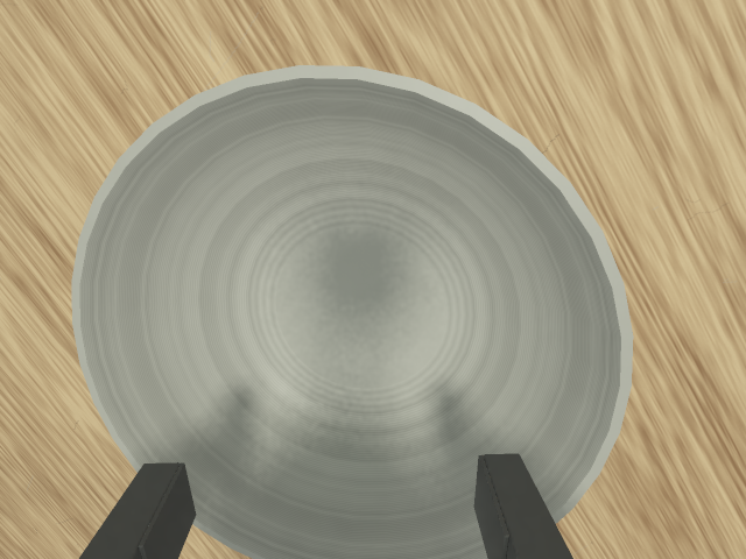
Measured in the wrist cam image, the spot at pixel (606, 108)'s vertical distance from the end effector's aim line is 8.8 centimeters up.
The TCP must translate sideways to align with the bowl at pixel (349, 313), by 0.1 centimeters right.
Aiming the tool tip at the spot at pixel (713, 25) without moving forward requires 12.1 centimeters right and 11.3 centimeters up.
Measured against the claw, the spot at pixel (606, 108) lies right.
The approach-axis offset between the TCP and the bowl is 8.6 centimeters.
Aiming the tool tip at the spot at pixel (93, 47) without moving forward requires 9.9 centimeters left and 11.0 centimeters up.
